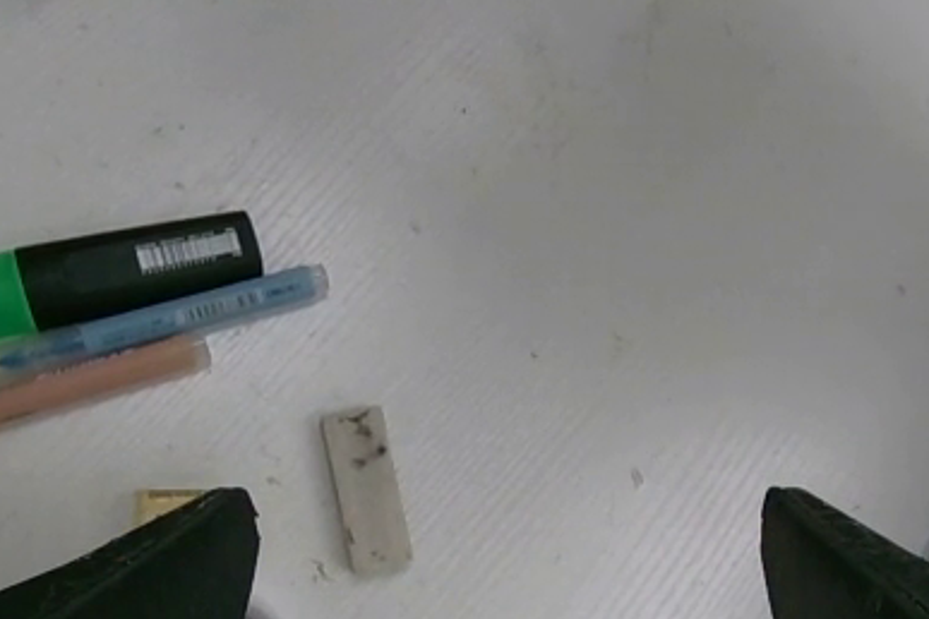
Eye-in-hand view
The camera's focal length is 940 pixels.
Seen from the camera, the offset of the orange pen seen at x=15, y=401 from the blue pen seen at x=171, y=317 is 43mm left, 28mm down and 16mm back.
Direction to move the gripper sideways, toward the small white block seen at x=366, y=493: left.
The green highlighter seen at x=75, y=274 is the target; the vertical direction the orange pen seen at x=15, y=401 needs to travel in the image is up.
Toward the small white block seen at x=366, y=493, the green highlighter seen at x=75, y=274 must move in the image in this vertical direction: down.
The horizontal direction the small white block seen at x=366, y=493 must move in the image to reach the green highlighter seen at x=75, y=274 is left.
